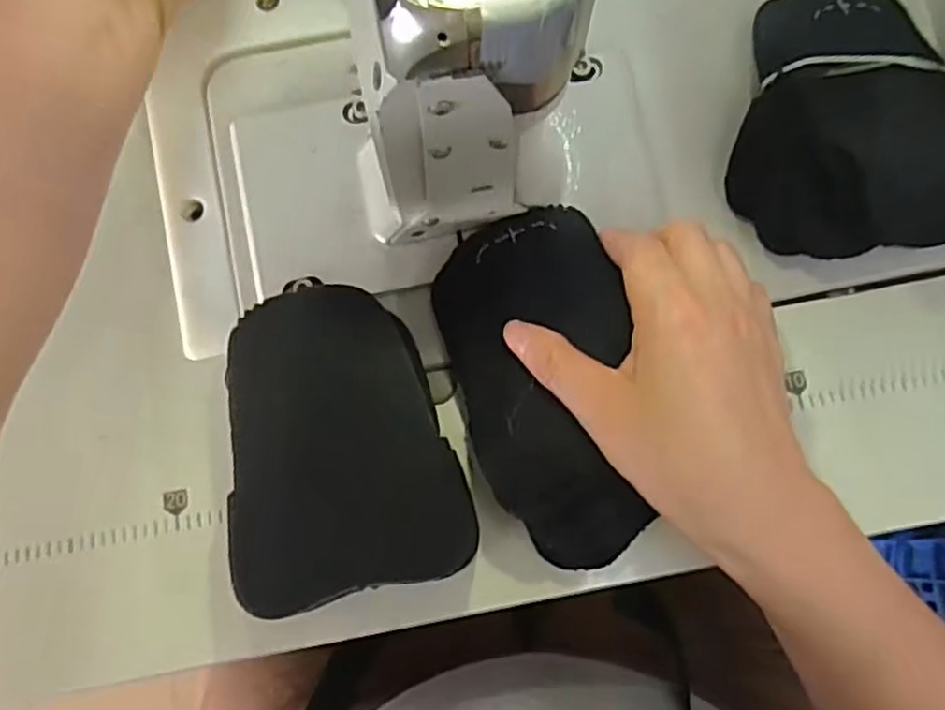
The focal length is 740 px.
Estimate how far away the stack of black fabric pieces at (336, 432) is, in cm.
32.3
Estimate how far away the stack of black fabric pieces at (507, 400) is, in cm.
31.9
